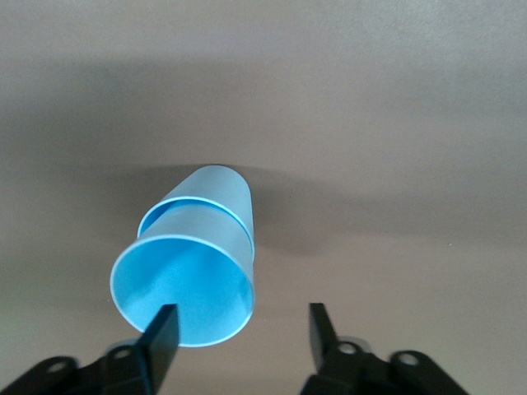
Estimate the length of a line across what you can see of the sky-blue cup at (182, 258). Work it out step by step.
Real size ≈ 10.3 cm
Edges: (182, 182), (182, 345)
Size in pixels = 345 − 182 = 163 px
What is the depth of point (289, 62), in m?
0.22
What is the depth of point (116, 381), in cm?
9.2
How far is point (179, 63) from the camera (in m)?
0.23
